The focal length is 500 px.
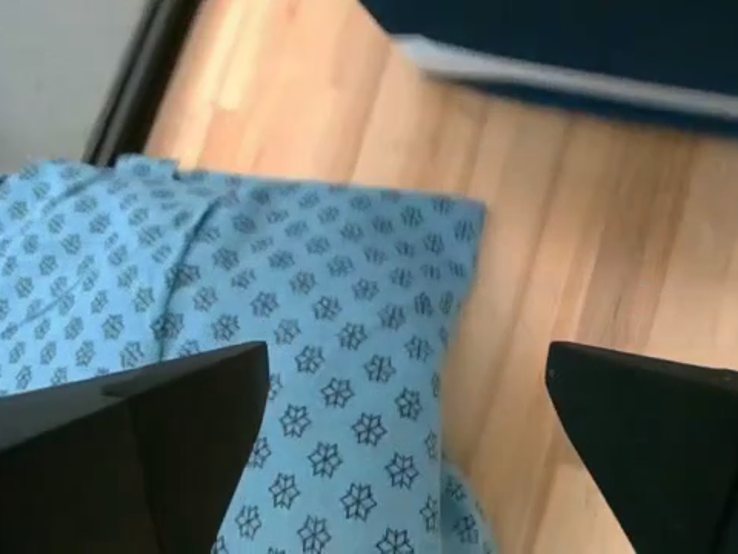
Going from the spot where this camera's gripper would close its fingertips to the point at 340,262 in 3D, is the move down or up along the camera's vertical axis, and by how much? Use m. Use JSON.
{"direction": "up", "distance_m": 0.025}

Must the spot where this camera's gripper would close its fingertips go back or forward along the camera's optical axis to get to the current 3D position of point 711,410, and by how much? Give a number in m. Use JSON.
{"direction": "back", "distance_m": 0.043}

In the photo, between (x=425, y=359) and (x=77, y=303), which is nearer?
(x=425, y=359)

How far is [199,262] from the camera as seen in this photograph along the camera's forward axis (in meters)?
0.190

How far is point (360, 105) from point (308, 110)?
0.029 meters

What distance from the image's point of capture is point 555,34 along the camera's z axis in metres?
0.162

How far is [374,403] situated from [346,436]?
0.51 inches

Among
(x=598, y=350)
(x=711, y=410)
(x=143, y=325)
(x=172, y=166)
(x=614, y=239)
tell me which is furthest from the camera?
(x=172, y=166)

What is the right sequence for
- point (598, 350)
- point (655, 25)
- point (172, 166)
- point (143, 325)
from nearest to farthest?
point (598, 350), point (655, 25), point (143, 325), point (172, 166)

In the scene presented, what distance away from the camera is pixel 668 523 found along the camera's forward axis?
0.073 m

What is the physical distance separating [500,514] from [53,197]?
0.241m

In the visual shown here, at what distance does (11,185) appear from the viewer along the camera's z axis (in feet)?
0.794

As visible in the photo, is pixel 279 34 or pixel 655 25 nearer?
pixel 655 25

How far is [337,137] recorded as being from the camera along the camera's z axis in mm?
254

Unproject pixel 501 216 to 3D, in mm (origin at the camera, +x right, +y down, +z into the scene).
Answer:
(58, -27, 219)

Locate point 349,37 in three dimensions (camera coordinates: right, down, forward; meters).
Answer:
(-0.010, -0.128, 0.267)

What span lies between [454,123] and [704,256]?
0.119m

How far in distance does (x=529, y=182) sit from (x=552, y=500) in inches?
5.13

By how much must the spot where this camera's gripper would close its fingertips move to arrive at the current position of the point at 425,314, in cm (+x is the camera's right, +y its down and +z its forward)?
(1.0, -0.7, 6.9)

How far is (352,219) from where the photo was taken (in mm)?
206

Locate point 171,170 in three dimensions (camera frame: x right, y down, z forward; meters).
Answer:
(-0.105, -0.057, 0.265)

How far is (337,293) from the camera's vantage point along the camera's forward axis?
176 millimetres

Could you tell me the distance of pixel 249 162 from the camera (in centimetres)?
26.8

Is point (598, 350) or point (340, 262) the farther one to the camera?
point (340, 262)

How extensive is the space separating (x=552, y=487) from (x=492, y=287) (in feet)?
0.267

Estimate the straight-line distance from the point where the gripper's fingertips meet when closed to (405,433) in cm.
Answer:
4.6

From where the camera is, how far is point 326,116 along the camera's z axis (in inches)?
10.21
